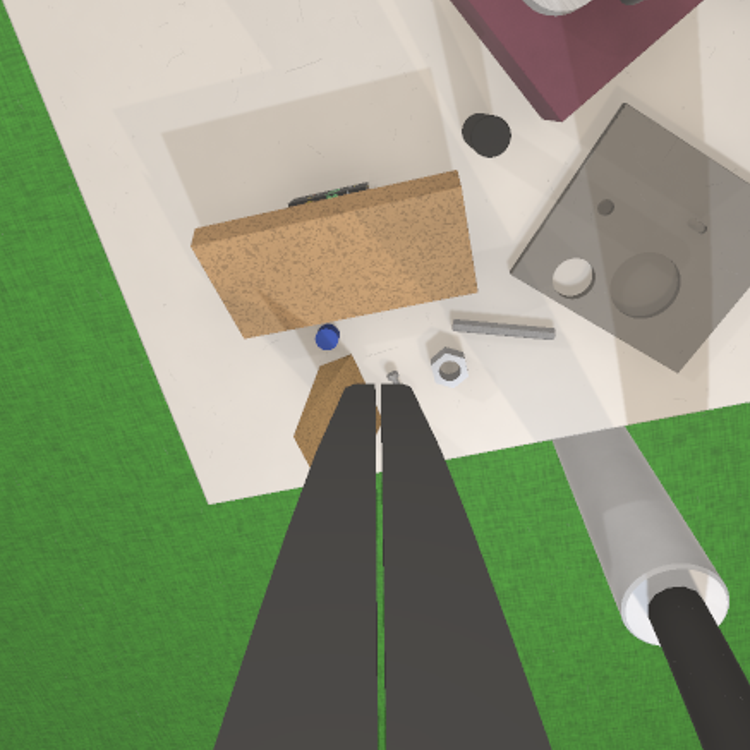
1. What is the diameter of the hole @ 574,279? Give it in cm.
3.0 centimeters
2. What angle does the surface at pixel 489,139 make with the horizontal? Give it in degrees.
0°
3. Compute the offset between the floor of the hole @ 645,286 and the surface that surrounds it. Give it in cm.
0.6 centimeters
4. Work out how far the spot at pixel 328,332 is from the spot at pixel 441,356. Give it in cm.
8.7 centimeters
